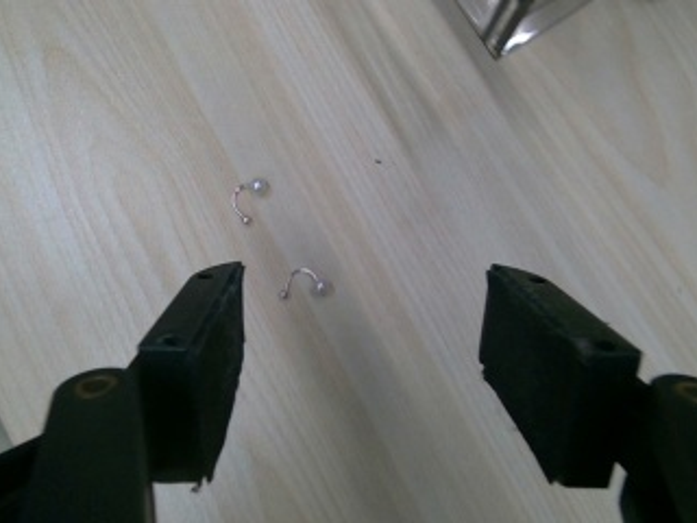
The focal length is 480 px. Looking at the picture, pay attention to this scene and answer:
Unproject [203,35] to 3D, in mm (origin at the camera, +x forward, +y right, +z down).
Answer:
(163, -51, -80)

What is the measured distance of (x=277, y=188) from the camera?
0.162 metres

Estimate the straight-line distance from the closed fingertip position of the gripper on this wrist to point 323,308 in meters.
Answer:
0.049

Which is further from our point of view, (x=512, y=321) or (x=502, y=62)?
(x=502, y=62)

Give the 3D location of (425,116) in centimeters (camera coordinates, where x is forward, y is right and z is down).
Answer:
(16.8, 2.7, -5.1)

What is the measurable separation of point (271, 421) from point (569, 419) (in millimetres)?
105

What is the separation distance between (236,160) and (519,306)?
0.109 m

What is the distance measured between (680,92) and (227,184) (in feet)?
0.543

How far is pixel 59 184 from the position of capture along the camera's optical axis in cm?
15.4

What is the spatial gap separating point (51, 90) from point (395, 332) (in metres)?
0.145

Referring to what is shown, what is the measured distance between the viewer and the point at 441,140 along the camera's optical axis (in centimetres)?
16.8

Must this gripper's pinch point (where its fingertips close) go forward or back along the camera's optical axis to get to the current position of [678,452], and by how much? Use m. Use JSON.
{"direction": "back", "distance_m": 0.054}

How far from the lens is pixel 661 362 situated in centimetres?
17.0

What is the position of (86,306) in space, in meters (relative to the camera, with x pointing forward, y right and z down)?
(0.153, -0.088, 0.015)

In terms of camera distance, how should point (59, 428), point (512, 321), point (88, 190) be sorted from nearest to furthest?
point (59, 428), point (512, 321), point (88, 190)

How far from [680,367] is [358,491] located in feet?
0.390

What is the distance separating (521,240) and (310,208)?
0.243 ft

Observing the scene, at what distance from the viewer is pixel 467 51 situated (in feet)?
0.562

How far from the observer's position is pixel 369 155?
0.543 ft

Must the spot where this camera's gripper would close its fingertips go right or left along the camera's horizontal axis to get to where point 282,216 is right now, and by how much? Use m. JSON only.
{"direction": "left", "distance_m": 0.024}

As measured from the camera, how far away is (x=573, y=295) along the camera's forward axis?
6.63 inches

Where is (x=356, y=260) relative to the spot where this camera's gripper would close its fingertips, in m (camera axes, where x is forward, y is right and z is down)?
(0.050, 0.001, -0.007)

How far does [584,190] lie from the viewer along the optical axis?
17.2 cm

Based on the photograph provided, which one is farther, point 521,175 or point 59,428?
point 521,175

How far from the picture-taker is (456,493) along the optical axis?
0.525 feet

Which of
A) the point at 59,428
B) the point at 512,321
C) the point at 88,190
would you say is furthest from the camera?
the point at 88,190

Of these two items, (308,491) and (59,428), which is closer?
(59,428)
